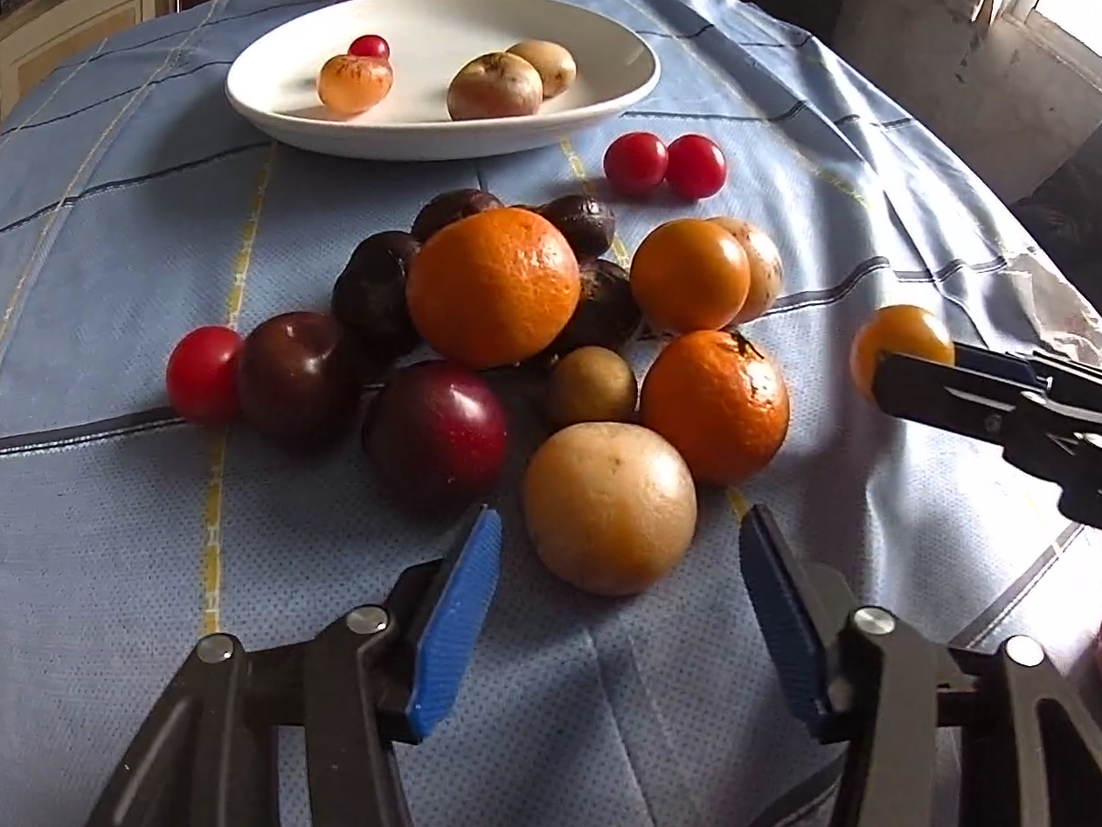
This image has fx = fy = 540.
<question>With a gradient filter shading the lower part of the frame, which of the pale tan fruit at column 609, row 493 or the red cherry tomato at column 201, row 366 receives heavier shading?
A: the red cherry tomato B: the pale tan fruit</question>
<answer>B</answer>
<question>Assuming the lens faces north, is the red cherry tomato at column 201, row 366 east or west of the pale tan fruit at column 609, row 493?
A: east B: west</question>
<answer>B</answer>
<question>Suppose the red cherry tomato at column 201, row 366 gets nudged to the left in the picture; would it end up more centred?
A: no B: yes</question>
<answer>A</answer>
